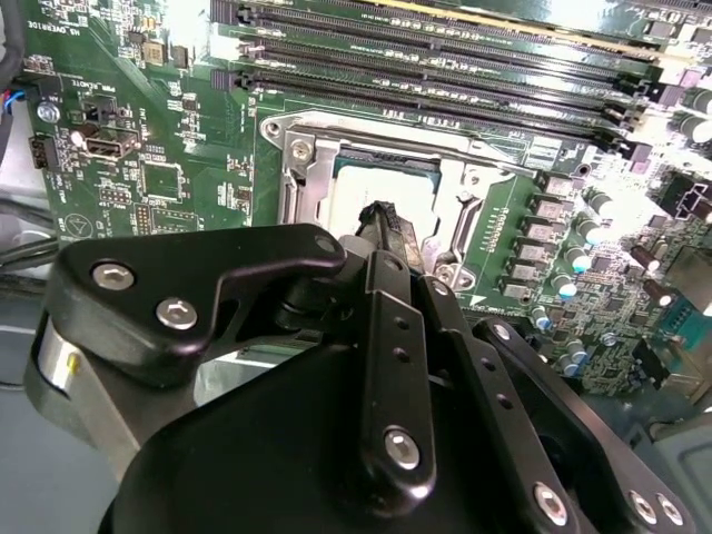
Check whether the distance from the camera to the point at x=79, y=108 exceeds 12 cm. Yes or no? yes
Check whether the distance from the camera to the point at x=625, y=149 exceeds 8 cm. Yes or no? yes
Check whether the distance from the camera to the point at x=399, y=405 exceeds 10 cm. Yes or no? no
Check whether the distance from the camera to the point at x=141, y=140 exceeds 40 cm. Yes or no? no
Check whether the distance from the camera to the point at x=250, y=188 exceeds 30 cm. Yes or no? no
Check whether the distance from the camera to the point at x=383, y=417 exceeds 3 cm. Yes or no? yes
